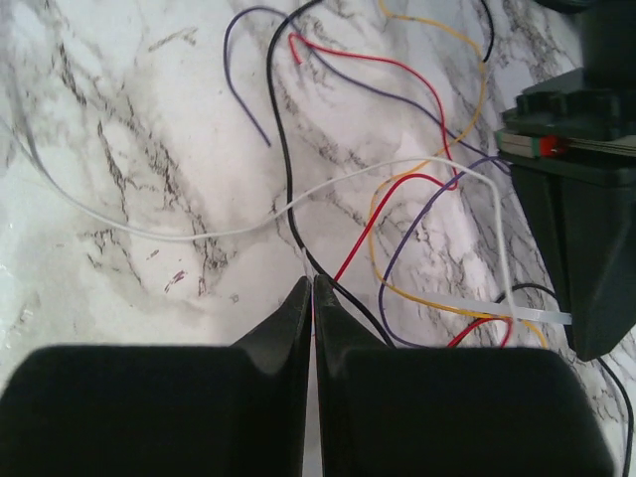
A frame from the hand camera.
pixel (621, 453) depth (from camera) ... 24.9 cm
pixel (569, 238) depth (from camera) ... 13.2 cm
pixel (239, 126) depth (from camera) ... 20.0 cm
